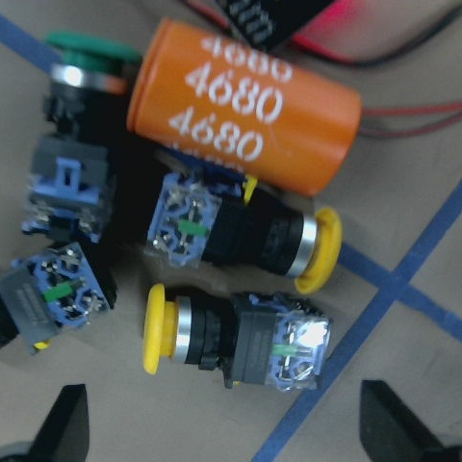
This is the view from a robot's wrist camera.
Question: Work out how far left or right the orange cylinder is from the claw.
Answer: Left 0.3 cm

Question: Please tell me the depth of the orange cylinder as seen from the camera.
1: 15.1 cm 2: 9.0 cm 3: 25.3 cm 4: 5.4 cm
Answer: 1

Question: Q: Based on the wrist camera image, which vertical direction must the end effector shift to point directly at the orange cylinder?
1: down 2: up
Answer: 2

